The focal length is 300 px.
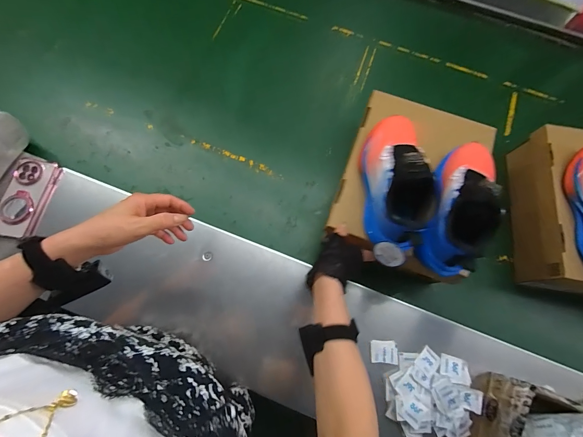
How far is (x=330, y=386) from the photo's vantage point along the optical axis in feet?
1.182

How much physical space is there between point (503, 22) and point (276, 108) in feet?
2.137

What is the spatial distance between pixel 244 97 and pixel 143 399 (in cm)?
70.7

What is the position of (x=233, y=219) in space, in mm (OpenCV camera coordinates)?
(-124, 0, 635)

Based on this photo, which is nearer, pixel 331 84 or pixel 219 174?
pixel 219 174

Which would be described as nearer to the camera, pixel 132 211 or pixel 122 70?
pixel 132 211

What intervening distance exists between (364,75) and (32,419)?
821mm

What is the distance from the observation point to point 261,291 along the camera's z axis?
1.852 ft

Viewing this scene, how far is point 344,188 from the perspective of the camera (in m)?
0.540

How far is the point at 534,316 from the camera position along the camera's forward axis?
627 mm

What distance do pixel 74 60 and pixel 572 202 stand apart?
1.112 m

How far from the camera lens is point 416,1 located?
33.12 inches

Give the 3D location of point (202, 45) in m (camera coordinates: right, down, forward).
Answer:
(-0.228, -0.440, 0.758)

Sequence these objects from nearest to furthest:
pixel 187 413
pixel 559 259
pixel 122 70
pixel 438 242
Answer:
1. pixel 187 413
2. pixel 438 242
3. pixel 559 259
4. pixel 122 70

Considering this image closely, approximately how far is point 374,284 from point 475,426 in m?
0.274

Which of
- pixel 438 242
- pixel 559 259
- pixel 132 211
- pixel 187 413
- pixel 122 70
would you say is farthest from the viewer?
pixel 122 70

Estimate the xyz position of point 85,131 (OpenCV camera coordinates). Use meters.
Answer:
(-0.466, -0.197, 0.663)

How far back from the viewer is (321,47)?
2.607 ft

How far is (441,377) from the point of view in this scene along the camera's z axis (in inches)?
20.92

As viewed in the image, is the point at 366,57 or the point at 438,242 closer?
the point at 438,242

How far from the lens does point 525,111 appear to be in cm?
76.5

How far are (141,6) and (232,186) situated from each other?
1.942 ft

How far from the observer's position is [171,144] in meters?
0.658
